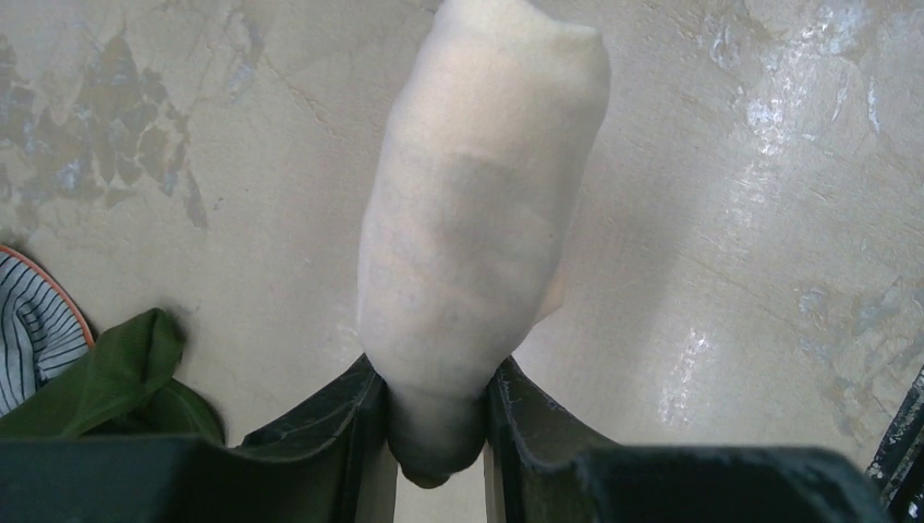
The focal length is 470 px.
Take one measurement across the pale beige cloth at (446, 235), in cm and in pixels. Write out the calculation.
Physical size ≈ 4.5 cm
Edge pixels: (365, 216), (558, 263)
Size in pixels = √((558 - 365)² + (263 - 216)²) = 199 px
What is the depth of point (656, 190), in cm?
21.8
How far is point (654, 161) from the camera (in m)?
0.216
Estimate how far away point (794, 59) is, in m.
0.198
